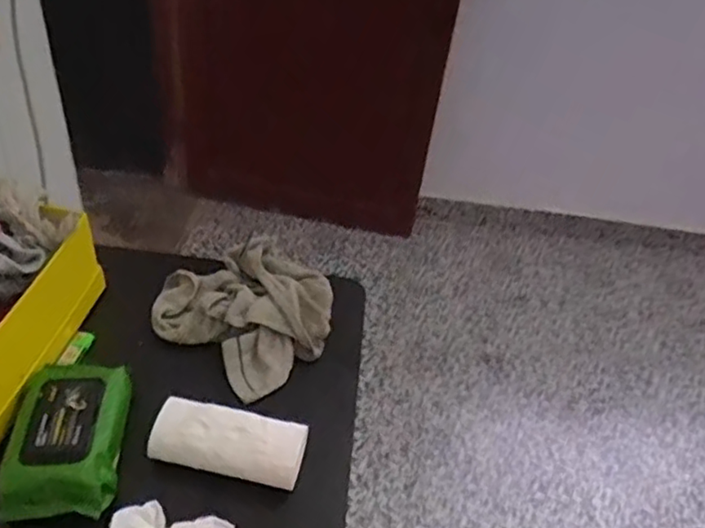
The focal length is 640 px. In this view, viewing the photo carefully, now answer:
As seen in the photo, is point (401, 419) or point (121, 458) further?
point (401, 419)

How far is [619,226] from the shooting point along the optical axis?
2.066 metres

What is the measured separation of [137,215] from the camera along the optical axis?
2.111 m

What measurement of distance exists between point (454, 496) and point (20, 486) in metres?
1.084

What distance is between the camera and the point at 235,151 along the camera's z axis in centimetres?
226.5

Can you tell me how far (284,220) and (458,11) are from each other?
853mm

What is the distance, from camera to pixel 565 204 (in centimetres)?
201.9

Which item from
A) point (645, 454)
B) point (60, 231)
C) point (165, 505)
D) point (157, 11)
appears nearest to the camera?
point (165, 505)

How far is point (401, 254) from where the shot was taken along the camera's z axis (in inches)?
80.51

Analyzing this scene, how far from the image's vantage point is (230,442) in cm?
62.0

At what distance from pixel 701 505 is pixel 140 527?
1.393 meters

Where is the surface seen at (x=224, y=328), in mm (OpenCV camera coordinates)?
(-151, 77, 754)

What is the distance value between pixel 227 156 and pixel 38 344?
167.3cm

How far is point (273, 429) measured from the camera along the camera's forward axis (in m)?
0.634

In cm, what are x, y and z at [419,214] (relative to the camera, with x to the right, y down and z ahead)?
(23.9, -17.6, 227.1)

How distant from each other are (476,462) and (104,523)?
1106 mm

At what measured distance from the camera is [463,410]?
162.7 cm

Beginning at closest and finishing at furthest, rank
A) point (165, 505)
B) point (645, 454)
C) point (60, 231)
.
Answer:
point (165, 505), point (60, 231), point (645, 454)

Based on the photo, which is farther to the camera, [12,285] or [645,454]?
[645,454]

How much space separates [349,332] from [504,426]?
0.950 meters

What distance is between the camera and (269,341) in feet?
2.459

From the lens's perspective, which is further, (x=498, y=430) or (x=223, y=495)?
(x=498, y=430)

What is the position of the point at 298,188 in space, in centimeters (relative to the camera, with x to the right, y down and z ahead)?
(-20.0, -27.9, 235.9)
